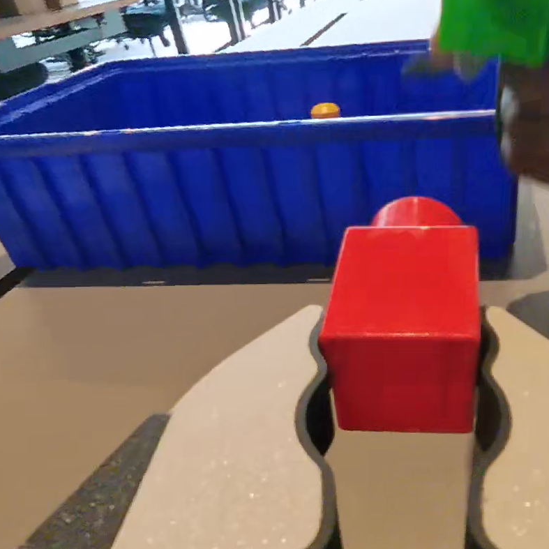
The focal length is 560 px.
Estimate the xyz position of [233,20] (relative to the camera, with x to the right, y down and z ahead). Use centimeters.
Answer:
(-23.1, -191.9, 494.6)

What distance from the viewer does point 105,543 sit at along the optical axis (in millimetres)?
73

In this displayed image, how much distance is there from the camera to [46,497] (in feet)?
0.894

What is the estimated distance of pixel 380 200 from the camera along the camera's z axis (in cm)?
38.0

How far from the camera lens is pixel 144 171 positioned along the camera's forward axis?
0.422 metres

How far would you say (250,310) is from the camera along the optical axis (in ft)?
1.258

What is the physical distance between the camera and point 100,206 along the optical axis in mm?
447

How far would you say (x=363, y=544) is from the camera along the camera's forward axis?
207 mm

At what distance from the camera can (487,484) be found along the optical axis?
71 mm

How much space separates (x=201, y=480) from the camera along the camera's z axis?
0.266 feet

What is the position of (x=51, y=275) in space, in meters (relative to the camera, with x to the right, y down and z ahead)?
(-0.162, 0.007, 0.488)

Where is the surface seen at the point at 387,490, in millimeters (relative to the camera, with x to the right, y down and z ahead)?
(48, 93, 227)
